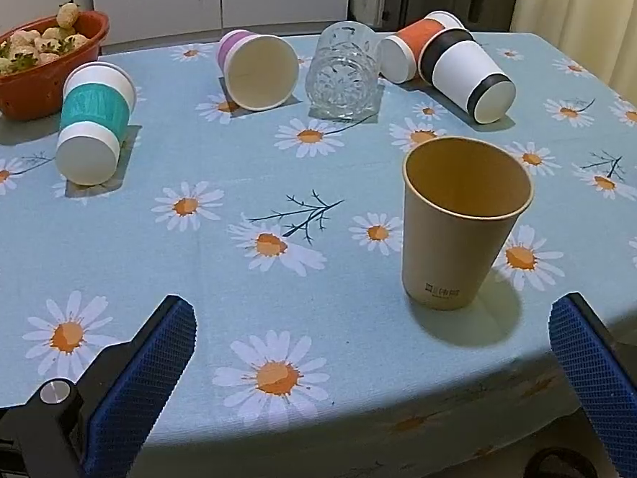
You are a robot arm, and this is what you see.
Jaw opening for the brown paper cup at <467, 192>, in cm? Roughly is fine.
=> 6 centimetres
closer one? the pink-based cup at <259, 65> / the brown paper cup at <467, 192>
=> the brown paper cup
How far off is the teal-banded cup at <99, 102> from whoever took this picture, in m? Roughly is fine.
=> 0.31 metres
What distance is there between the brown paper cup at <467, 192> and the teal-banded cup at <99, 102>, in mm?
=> 293 millimetres
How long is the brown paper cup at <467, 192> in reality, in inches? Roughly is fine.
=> 4 inches
